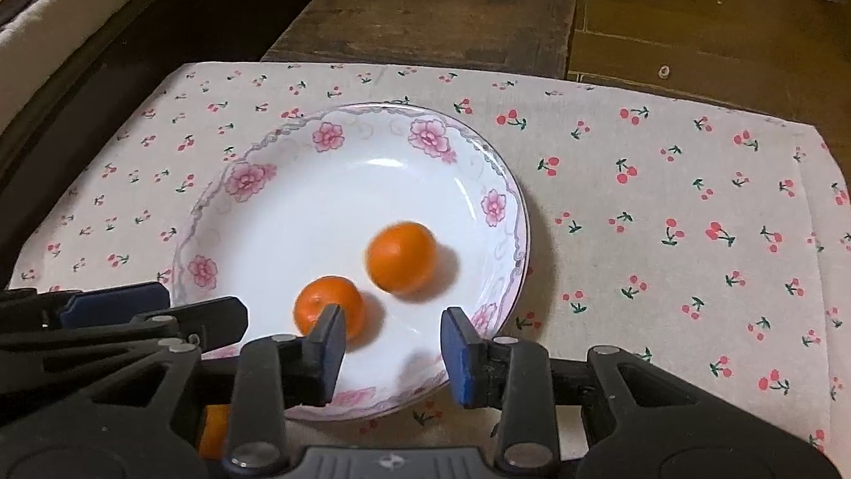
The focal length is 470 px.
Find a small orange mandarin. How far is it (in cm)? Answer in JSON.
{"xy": [402, 252], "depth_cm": 21.4}
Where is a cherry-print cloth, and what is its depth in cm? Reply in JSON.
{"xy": [697, 236], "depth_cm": 21.3}
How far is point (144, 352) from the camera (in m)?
0.10
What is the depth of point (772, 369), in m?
0.16
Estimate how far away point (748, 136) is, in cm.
23.3
